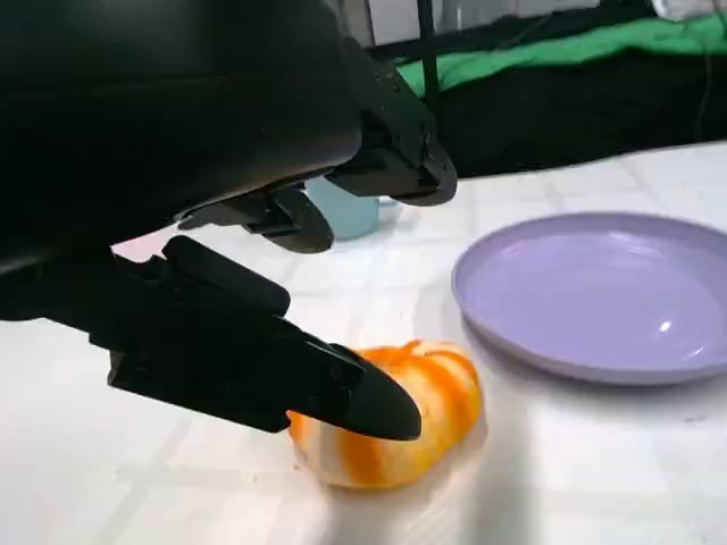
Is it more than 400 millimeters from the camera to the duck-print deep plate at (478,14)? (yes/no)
I can't tell, because I don't see any duck-print deep plate.

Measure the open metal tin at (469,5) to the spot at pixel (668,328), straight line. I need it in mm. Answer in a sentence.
I can't answer that: there isn't an open metal tin in the photo.

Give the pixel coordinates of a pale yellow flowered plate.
I can't answer that: there isn't a pale yellow flowered plate in the photo.

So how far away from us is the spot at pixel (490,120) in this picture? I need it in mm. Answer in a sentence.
In camera coordinates, the spot at pixel (490,120) has a depth of 839 millimeters.

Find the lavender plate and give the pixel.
(602,296)

